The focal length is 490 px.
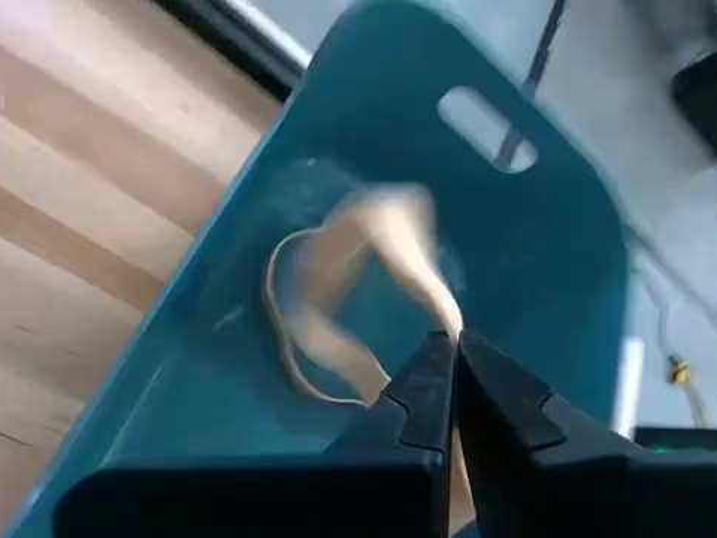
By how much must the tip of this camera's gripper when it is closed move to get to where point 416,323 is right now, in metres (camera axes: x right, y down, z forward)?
(0.014, 0.015, 0.192)

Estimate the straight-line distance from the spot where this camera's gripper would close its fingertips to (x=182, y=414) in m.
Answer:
0.165

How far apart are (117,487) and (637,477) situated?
0.038 metres

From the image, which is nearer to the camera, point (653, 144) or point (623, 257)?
point (623, 257)

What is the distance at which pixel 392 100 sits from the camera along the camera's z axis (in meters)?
0.234

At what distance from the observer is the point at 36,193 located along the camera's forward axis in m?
0.222

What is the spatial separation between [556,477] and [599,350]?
0.681ft

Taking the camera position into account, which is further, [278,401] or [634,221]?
[634,221]

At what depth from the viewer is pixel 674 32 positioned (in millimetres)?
3012

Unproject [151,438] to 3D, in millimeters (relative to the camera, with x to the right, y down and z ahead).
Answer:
(-89, 74, 221)

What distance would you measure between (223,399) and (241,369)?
0.053 feet

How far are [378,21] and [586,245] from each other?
6.22 inches

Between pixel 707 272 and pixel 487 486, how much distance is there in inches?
121.35

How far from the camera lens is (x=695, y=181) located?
267.3 centimetres

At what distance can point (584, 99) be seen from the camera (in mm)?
2210

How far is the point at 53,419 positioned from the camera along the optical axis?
0.207 m

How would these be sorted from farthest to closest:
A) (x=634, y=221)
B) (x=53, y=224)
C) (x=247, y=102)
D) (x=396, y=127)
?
(x=634, y=221) > (x=247, y=102) > (x=396, y=127) > (x=53, y=224)

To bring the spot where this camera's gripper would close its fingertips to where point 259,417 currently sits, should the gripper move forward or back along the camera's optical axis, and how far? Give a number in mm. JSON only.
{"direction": "forward", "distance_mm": 138}

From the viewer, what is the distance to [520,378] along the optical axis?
0.253 feet

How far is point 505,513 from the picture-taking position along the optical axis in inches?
2.59

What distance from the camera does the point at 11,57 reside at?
0.229m

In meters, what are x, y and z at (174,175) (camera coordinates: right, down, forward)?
(-0.091, -0.047, 0.252)

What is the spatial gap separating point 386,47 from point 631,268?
0.164m

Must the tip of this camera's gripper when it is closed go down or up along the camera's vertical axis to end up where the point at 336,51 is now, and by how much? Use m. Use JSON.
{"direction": "up", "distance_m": 0.107}

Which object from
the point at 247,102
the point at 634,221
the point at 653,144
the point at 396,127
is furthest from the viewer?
the point at 653,144

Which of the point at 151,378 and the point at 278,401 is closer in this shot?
the point at 151,378

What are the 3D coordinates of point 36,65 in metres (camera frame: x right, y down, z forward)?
(-0.143, -0.092, 0.233)
